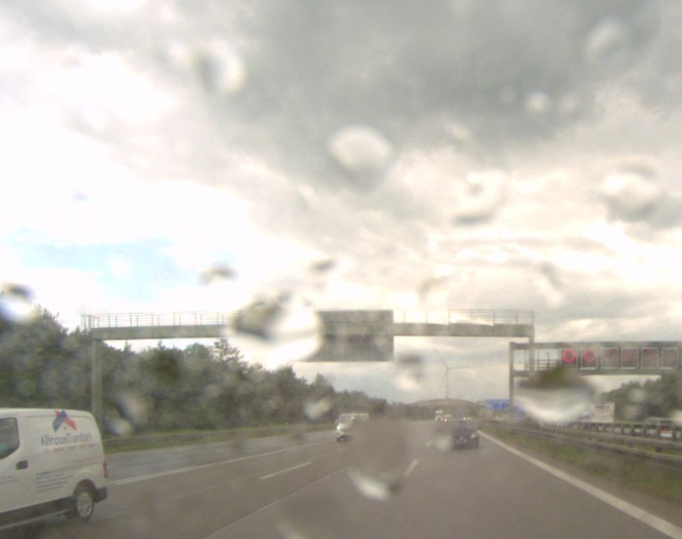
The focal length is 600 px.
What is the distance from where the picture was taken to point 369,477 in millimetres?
15622

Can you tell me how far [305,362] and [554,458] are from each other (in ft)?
83.1

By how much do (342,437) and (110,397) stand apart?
22.3 meters

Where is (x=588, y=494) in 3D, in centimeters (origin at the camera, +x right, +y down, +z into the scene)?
(475, 416, 1028)

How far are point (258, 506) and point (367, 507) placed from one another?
228 cm

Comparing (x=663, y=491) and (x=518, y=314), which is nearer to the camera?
(x=663, y=491)

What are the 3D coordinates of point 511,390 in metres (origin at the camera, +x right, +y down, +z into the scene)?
(15.68, 10.65, 52.33)

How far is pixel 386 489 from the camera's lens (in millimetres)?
12822

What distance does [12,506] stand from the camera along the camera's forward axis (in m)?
8.12

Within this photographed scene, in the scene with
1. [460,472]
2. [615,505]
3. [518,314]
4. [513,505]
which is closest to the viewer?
[615,505]

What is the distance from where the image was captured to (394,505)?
34.2 ft

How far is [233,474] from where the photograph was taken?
1833 centimetres

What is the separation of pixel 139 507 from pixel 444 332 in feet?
97.9

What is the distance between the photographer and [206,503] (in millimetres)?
12027

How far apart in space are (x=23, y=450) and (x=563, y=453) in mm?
15538

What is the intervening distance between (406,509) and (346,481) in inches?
203

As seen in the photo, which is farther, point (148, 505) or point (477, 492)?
point (148, 505)

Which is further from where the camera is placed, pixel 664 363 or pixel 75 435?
pixel 664 363

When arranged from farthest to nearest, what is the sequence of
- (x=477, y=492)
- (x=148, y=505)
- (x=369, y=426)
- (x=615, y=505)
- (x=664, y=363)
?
(x=664, y=363), (x=369, y=426), (x=148, y=505), (x=477, y=492), (x=615, y=505)

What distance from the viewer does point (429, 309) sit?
40.1 metres

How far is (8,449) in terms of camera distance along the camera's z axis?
29.1ft

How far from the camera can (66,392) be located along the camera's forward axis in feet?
173

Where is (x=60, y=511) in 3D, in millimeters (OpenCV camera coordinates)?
(-4114, 3583, 9034)
